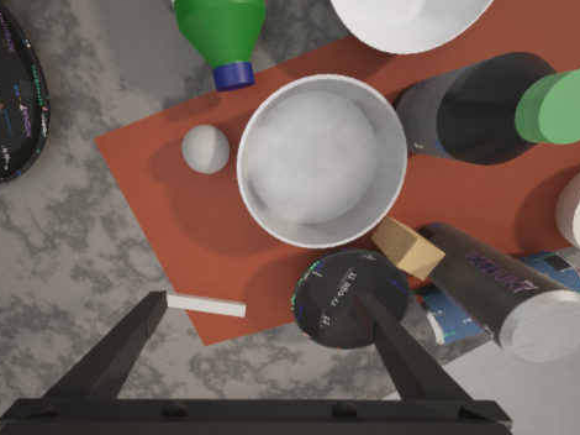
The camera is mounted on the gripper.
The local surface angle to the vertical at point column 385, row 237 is 0 deg.
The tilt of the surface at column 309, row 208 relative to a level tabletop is 0 deg.
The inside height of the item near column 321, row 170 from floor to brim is 50 millimetres.
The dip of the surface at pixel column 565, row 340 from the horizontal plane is 0 deg.
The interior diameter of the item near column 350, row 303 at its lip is 109 millimetres.
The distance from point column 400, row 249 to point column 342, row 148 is 101 millimetres.
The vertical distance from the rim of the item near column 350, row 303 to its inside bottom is 36 millimetres.
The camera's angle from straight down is 18 deg.
